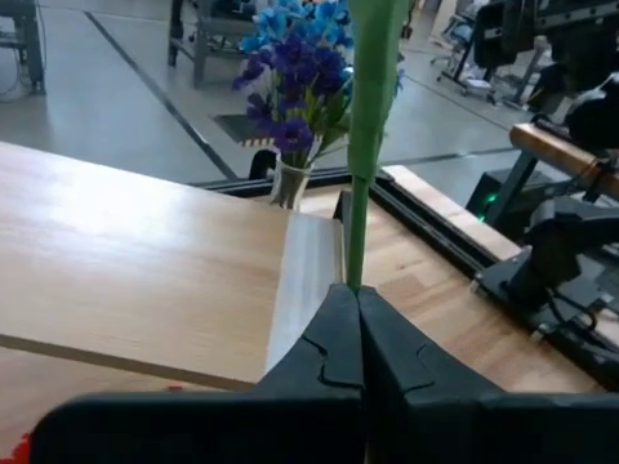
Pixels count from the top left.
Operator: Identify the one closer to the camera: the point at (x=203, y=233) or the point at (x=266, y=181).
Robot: The point at (x=203, y=233) sits closer.
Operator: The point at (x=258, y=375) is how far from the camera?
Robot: Approximately 24.5 centimetres.
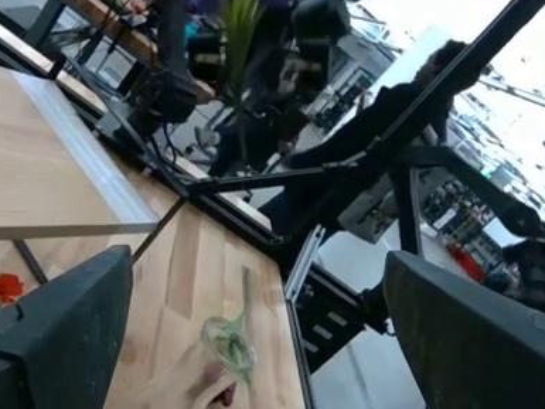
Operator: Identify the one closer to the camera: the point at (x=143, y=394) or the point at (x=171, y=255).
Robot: The point at (x=143, y=394) sits closer.
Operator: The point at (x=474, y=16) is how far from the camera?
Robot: Approximately 411.7 centimetres.
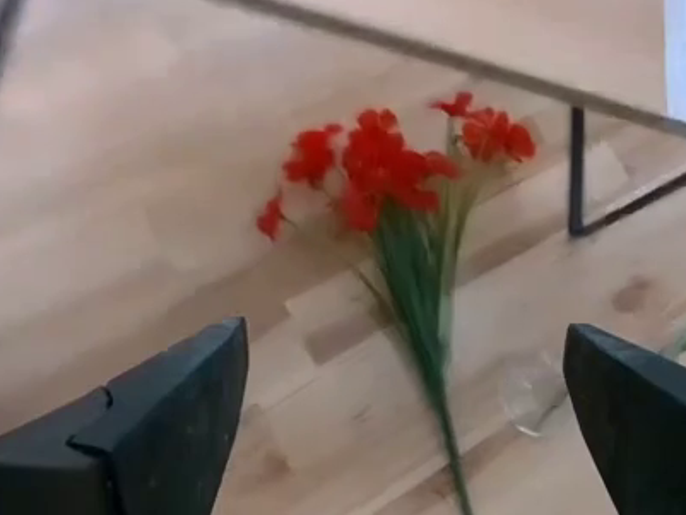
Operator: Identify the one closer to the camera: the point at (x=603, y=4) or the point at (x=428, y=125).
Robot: The point at (x=603, y=4) sits closer.
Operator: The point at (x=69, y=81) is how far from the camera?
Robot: Approximately 35.5 centimetres.
